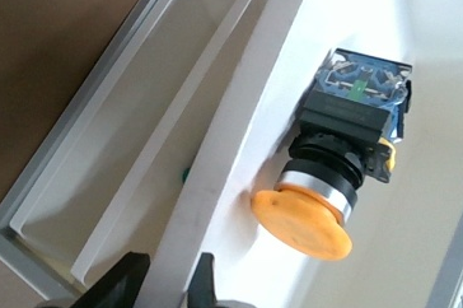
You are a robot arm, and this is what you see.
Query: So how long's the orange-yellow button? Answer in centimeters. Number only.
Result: 4.3
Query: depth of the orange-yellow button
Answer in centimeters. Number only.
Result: 19.5
